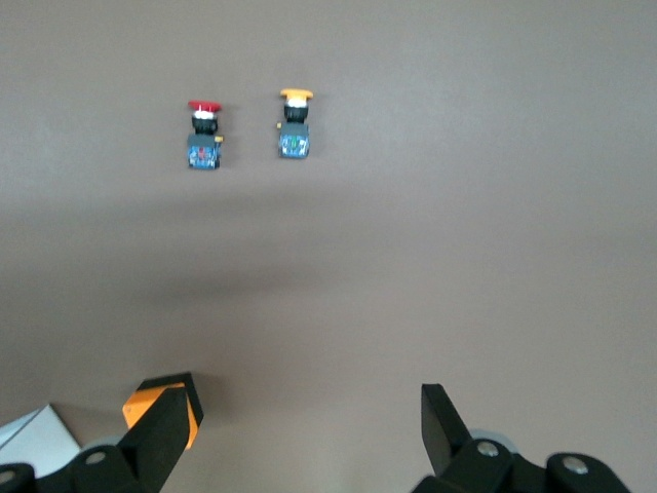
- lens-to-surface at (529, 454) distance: 62 centimeters
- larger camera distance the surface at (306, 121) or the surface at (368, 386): the surface at (368, 386)
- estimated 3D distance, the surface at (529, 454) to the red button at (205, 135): 67 centimeters
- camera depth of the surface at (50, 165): 50 centimeters
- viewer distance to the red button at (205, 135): 48 centimeters
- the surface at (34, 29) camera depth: 46 centimeters
